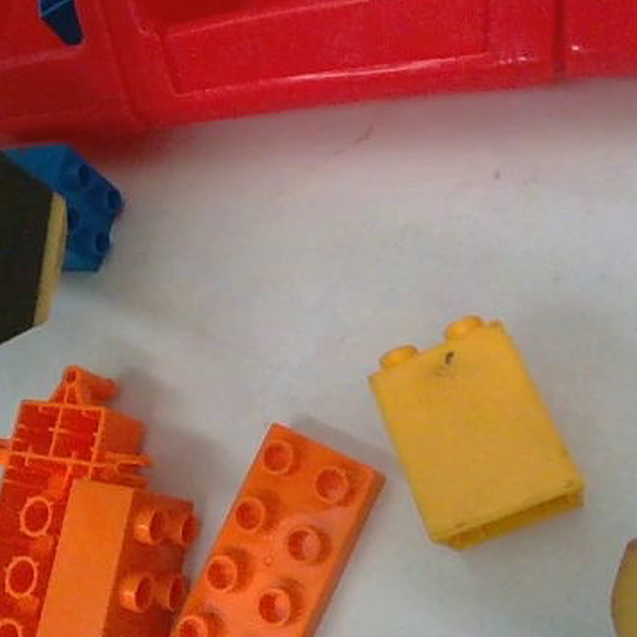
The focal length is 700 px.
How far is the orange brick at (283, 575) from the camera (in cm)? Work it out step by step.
Real size ≈ 3.2 cm
Opposite edges: (216, 544), (329, 596)
Apparent size = √((329 - 216)² + (596 - 544)²) = 124 px
Distance from the camera = focal length · real size / apparent size = 700 · 3.2 / 124 = 18.1 cm
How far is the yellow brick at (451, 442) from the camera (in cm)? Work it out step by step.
Real size ≈ 3.1 cm
Opposite edges: (402, 465), (540, 403)
Apparent size = √((540 - 402)² + (465 - 403)²) = 151 px
Distance from the camera = focal length · real size / apparent size = 700 · 3.1 / 151 = 14.4 cm
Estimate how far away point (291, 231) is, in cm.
21.7
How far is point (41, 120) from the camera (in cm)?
23.5
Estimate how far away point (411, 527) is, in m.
0.17
